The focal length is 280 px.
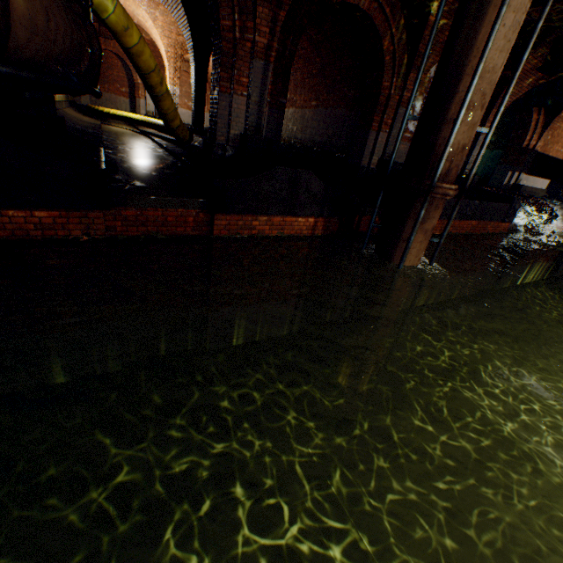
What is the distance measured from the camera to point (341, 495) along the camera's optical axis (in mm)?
5547

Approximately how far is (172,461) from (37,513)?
79.7 inches

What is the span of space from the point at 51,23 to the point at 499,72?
6.25m

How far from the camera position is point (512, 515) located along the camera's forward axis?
19.4ft

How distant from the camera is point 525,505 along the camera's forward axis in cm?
614

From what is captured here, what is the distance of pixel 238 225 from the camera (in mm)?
5875

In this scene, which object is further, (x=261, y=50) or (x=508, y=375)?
(x=508, y=375)

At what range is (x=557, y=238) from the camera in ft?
50.8

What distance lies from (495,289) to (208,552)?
16218 millimetres

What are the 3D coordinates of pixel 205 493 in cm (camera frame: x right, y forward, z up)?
(-140, 518, -391)

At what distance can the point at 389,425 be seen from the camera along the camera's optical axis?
7277 mm

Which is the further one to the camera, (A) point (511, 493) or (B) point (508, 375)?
(B) point (508, 375)

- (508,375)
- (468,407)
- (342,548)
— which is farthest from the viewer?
(508,375)

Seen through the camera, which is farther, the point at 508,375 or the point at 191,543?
the point at 508,375

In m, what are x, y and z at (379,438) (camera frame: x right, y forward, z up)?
(2.41, 6.93, -3.87)

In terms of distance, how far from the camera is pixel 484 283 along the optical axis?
46.1 ft

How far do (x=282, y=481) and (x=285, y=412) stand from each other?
1.45 m

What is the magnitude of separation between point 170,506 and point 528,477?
7932mm

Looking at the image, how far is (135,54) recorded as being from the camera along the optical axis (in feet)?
15.8

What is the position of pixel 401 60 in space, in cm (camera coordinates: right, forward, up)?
(350, 820, 644)

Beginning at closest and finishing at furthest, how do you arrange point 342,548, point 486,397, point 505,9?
1. point 505,9
2. point 342,548
3. point 486,397

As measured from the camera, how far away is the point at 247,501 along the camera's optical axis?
526cm

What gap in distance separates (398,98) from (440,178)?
206 inches
